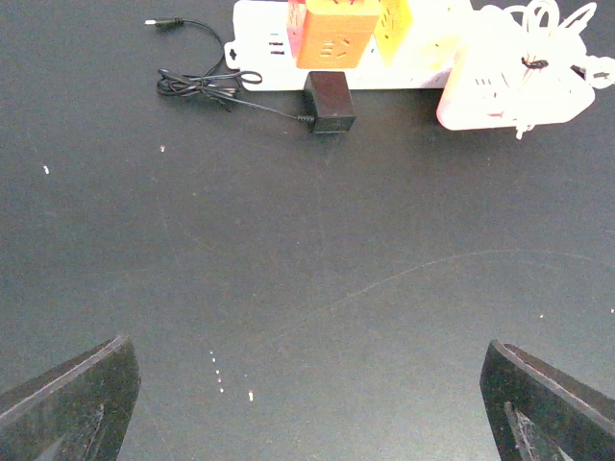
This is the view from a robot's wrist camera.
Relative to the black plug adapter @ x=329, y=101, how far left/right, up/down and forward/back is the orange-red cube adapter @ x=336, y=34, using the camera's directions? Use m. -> right by 0.005, then up by 0.045, then back by 0.026
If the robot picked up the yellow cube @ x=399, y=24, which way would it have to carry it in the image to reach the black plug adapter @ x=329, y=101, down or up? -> down
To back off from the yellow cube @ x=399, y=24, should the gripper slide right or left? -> left
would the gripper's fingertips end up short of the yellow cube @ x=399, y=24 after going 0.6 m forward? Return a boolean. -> False
